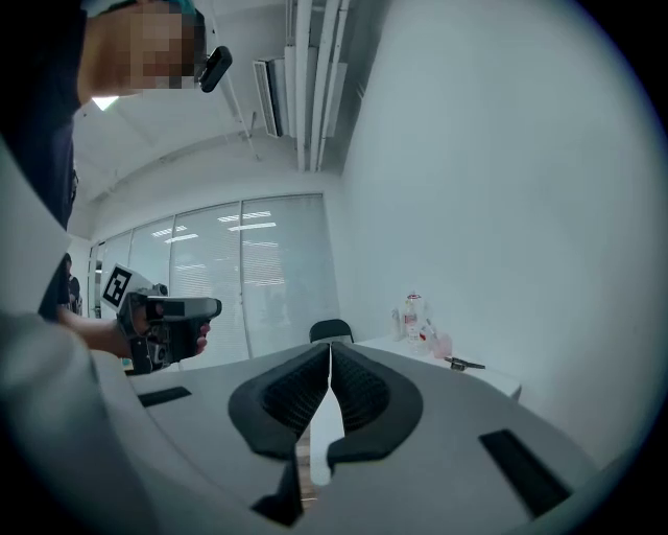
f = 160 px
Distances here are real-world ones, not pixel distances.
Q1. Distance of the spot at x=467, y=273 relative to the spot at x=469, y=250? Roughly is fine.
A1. about 3 inches

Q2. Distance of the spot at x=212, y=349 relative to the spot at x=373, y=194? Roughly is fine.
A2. about 97 inches

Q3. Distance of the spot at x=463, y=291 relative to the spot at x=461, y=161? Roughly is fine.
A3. about 19 inches

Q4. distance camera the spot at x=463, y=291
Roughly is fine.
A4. about 19 inches

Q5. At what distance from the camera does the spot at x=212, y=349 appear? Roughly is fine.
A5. about 61 inches

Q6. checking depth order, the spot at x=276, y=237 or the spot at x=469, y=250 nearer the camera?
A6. the spot at x=469, y=250

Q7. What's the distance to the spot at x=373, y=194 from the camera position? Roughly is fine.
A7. about 48 inches

